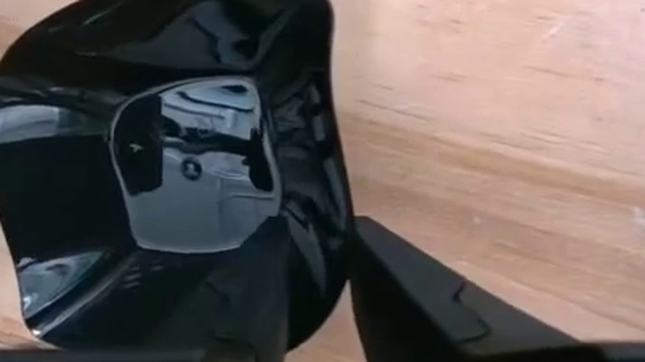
[request] What's the z-distance of the surface at (582, 73) from the camera?
[reply] Around 10.1 cm
[request] Any idea how far the surface at (43, 212) is from the surface at (582, 73)?
[reply] Around 12.0 cm
[request] depth from camera for the surface at (539, 45)
[reply] Around 10.1 cm
[request] Estimate depth: the surface at (195, 48).
[reply] Around 10.0 cm
[request] What depth does the camera see the surface at (43, 212) at?
[reply] Around 11.6 cm
[request] What's the range from the camera to the surface at (438, 13)?
[reply] Around 10.4 cm
